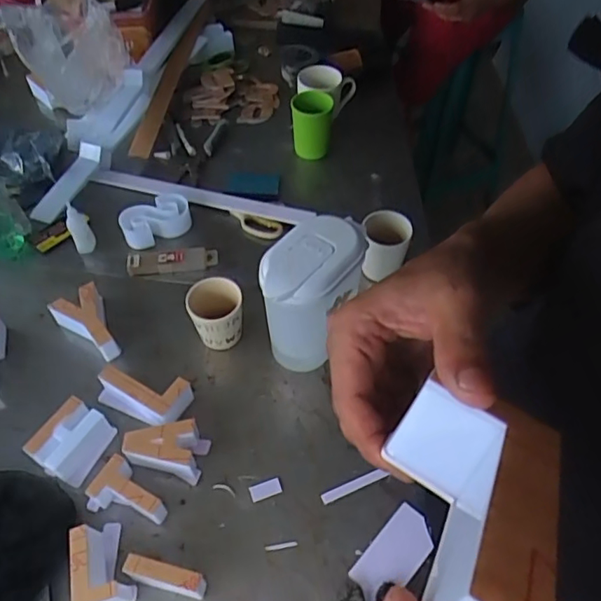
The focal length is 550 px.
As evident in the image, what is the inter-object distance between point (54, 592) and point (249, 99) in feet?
3.079

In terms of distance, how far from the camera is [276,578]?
1.983 feet

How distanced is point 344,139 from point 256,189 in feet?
0.705

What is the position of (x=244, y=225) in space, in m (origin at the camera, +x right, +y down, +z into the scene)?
(-0.096, -0.128, 0.930)

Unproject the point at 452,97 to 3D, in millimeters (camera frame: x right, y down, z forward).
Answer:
(452, -606, 1624)

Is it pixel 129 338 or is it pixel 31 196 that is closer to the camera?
pixel 129 338

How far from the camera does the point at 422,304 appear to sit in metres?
0.259

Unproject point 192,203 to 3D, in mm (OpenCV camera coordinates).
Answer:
(-187, -168, 946)

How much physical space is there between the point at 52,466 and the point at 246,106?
788 mm

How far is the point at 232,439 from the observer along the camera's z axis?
0.701 m

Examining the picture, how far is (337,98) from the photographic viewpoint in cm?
101.1

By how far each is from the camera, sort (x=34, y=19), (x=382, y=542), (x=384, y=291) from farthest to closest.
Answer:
(x=34, y=19) > (x=382, y=542) > (x=384, y=291)

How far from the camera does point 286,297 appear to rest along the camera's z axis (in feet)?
2.015

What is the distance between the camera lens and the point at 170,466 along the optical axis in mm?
655

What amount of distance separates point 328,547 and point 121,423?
31.6cm

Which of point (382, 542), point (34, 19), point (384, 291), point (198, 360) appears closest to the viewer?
point (384, 291)

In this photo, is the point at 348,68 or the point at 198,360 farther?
the point at 348,68

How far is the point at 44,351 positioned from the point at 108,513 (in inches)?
11.73

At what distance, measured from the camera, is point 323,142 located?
1.008 meters

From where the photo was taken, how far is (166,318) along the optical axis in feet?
2.692

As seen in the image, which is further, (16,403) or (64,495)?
(16,403)

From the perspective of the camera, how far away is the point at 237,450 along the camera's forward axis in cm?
69.1

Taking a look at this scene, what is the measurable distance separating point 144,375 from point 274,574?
1.052ft
